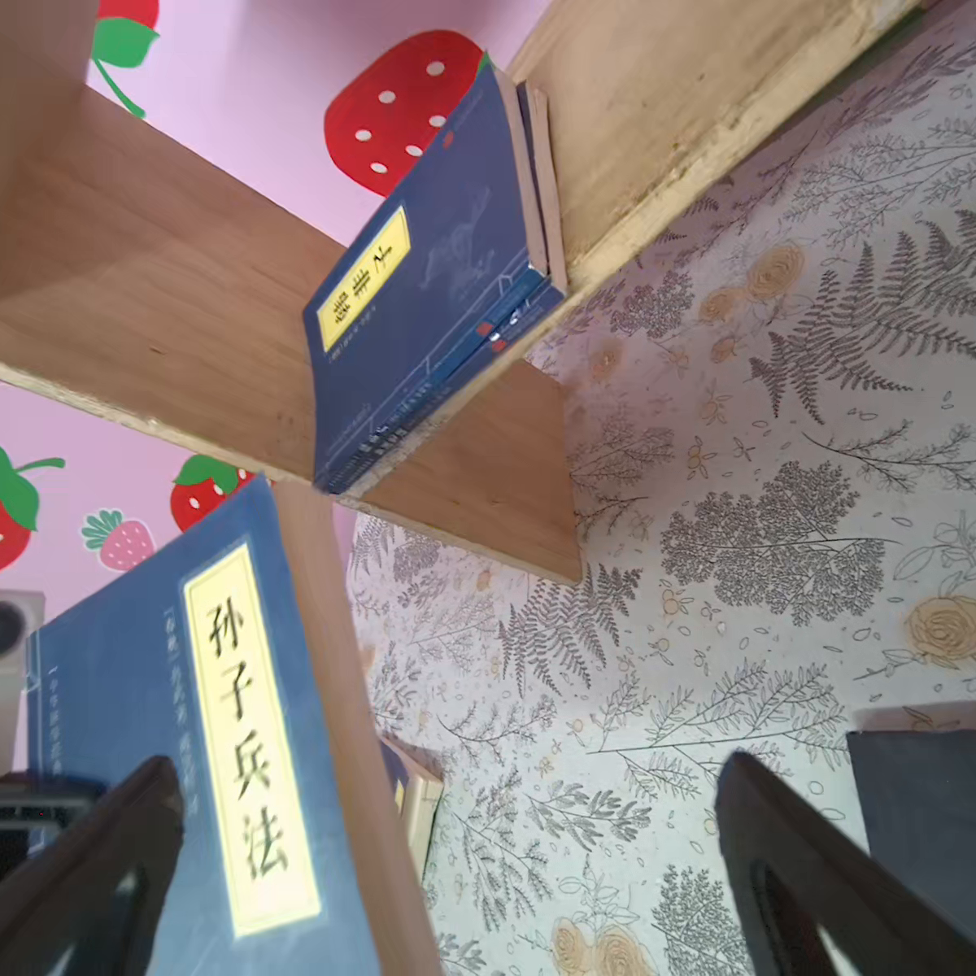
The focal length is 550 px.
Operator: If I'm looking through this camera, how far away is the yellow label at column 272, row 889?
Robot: It's about 5 in away.
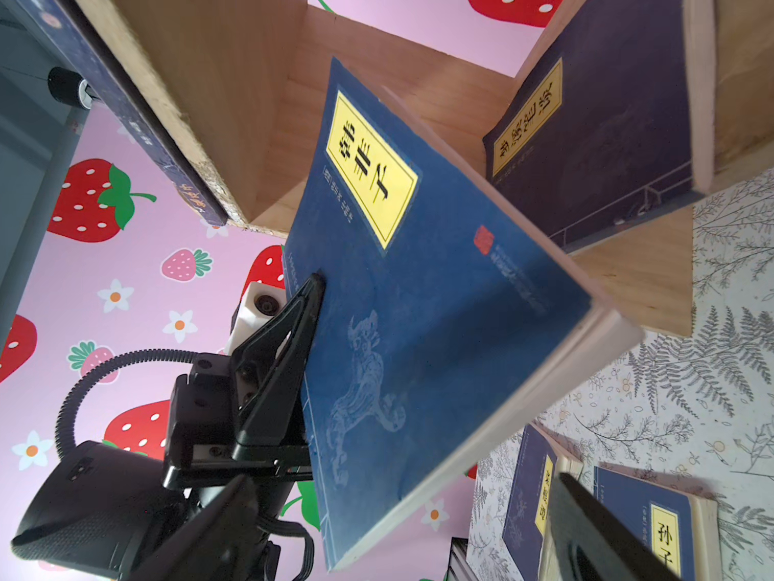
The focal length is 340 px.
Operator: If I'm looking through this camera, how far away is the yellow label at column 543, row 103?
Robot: It's about 9 in away.
